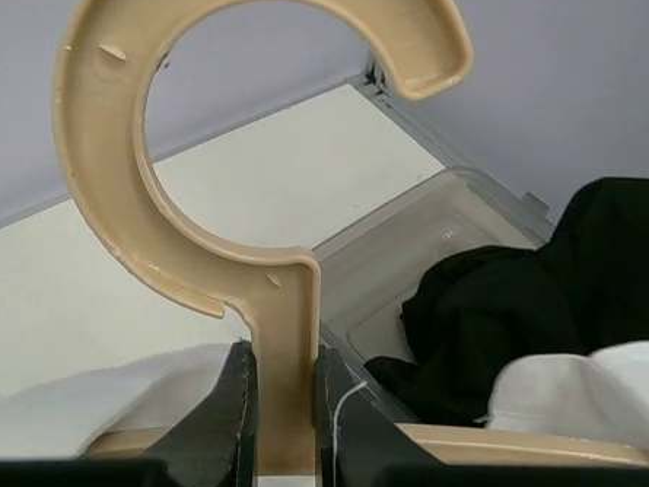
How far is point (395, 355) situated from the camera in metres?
0.638

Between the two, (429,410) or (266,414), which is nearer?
(266,414)

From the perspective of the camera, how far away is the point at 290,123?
2.852 ft

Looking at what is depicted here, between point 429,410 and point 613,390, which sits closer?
point 613,390

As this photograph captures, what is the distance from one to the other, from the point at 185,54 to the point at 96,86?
0.673 m

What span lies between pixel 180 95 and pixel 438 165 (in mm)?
373

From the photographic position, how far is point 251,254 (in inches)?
4.44

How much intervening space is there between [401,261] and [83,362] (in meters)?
0.391

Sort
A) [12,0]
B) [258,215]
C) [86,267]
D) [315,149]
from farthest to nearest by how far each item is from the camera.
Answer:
[315,149], [258,215], [86,267], [12,0]

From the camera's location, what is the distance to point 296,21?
0.805m

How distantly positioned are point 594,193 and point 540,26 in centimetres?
30.3

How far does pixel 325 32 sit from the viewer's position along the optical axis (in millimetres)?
856

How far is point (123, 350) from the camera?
1.997ft

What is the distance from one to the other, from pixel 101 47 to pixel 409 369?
47.1 centimetres

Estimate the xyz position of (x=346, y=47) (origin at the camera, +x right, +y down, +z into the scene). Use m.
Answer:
(0.033, -0.302, 0.907)

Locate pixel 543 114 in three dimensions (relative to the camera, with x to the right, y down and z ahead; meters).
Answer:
(0.283, -0.166, 0.761)

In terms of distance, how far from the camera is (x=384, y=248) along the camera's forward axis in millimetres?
698

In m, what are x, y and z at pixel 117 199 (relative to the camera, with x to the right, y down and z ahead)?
(-0.039, -0.008, 0.106)

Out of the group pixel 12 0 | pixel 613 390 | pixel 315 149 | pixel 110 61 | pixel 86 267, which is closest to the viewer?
pixel 110 61

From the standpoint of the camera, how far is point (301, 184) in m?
0.791

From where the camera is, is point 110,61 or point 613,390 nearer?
point 110,61

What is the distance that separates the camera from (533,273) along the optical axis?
0.489 metres

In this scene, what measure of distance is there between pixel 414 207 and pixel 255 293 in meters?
0.613
